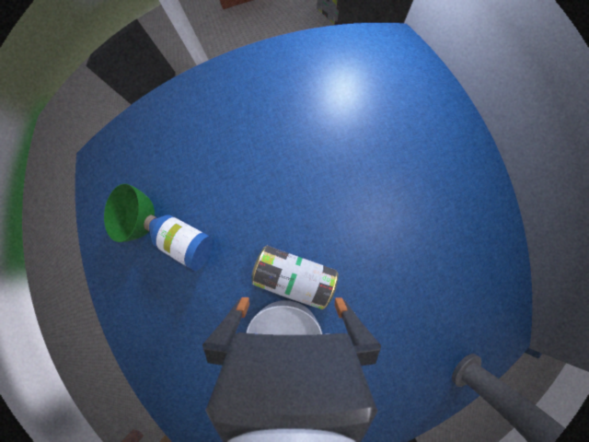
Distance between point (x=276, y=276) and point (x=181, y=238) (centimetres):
16 cm
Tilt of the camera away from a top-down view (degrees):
6°
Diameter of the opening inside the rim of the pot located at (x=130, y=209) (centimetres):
11 cm
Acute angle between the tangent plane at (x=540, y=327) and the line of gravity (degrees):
0°
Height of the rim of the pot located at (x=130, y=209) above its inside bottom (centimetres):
6 cm
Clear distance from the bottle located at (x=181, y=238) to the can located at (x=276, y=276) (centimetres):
9 cm
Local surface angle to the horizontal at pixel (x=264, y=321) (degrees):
0°
